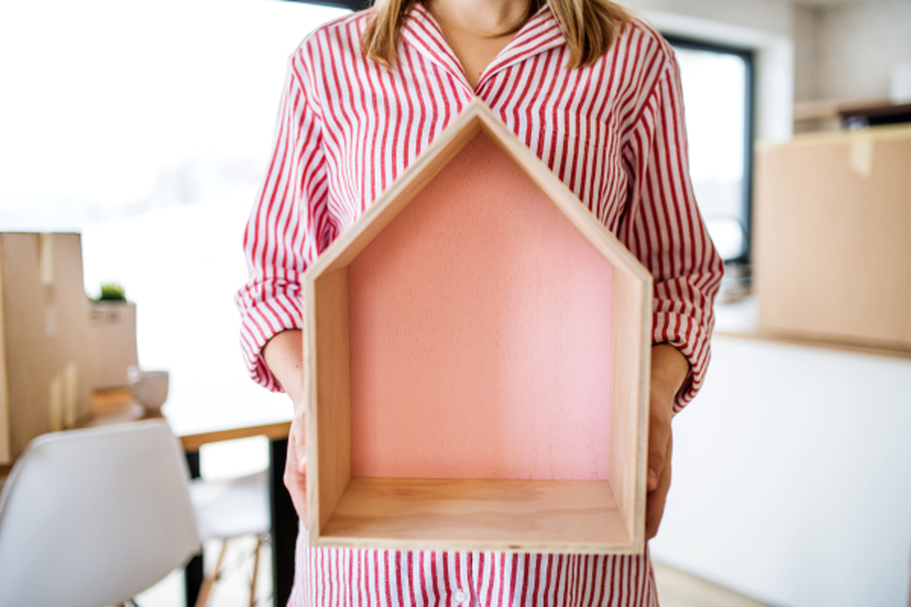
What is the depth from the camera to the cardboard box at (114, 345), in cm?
175.2
